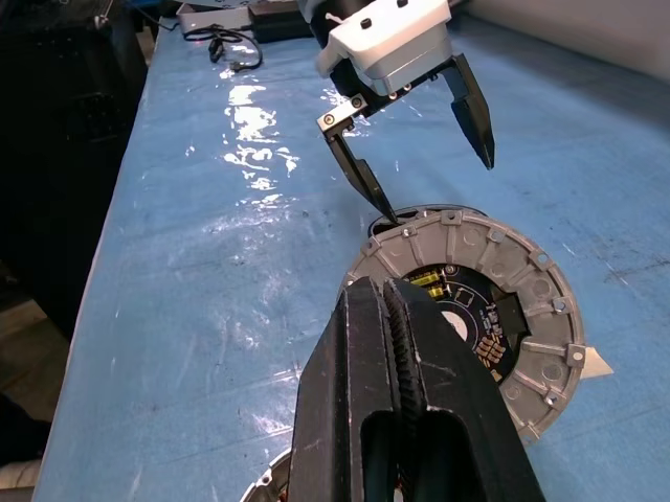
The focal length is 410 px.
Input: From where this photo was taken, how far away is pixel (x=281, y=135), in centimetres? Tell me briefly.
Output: Pixel (x=281, y=135) appears at a camera distance of 47.6 centimetres.
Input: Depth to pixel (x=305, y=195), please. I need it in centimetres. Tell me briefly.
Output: Pixel (x=305, y=195) sits 37.6 centimetres from the camera.
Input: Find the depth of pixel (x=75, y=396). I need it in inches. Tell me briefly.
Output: Along the camera's viewing axis, pixel (x=75, y=396) is 8.9 inches out.
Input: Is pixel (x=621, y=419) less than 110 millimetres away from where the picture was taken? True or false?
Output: False.
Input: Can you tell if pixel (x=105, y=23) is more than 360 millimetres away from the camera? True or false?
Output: True.
